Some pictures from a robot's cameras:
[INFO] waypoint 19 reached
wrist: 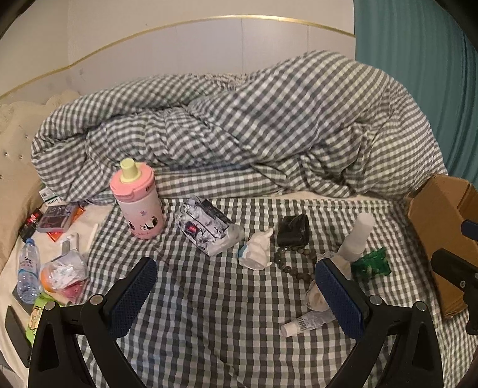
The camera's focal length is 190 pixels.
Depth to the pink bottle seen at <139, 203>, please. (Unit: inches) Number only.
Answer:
11.8
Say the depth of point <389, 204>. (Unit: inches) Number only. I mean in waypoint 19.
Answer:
15.0
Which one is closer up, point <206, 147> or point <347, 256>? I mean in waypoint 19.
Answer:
point <347, 256>
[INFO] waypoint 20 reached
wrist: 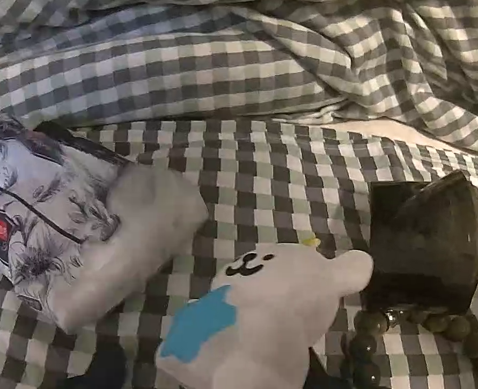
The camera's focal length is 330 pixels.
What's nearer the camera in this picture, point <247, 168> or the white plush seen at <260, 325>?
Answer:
white plush seen at <260, 325>
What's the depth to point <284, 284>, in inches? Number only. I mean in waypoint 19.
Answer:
10.7
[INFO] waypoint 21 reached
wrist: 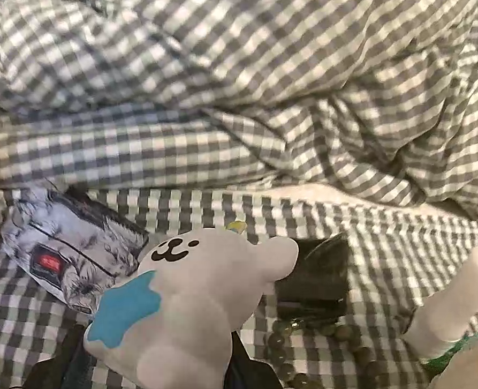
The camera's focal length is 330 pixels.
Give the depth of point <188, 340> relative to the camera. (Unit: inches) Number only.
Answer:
2.9
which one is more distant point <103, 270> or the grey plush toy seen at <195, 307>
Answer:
point <103, 270>
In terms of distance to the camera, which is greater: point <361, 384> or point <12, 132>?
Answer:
point <12, 132>
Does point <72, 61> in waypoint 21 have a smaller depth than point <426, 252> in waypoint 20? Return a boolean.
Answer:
false
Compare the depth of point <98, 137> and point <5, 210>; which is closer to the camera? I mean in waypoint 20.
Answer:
point <5, 210>
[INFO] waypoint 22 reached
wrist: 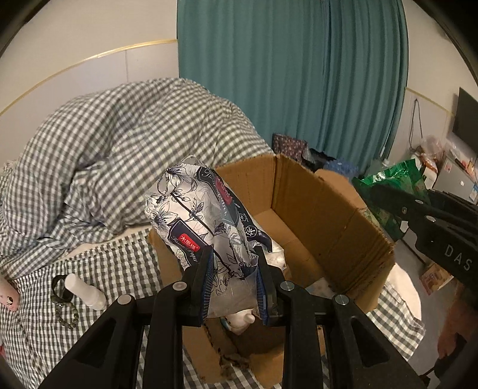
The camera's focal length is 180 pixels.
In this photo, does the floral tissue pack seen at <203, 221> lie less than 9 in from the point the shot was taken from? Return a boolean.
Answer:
true
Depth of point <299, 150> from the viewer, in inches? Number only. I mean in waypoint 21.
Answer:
12.9
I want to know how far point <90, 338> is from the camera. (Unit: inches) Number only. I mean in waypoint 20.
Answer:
4.3
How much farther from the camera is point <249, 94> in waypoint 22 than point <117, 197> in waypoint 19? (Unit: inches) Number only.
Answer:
42.6
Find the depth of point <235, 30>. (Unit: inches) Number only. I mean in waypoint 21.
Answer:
9.3
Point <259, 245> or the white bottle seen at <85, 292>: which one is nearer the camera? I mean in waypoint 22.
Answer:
point <259, 245>
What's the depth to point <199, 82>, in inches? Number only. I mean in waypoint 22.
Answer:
42.9
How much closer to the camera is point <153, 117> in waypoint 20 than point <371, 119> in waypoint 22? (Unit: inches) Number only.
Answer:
44.3
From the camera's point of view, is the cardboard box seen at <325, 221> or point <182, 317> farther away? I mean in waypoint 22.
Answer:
cardboard box seen at <325, 221>
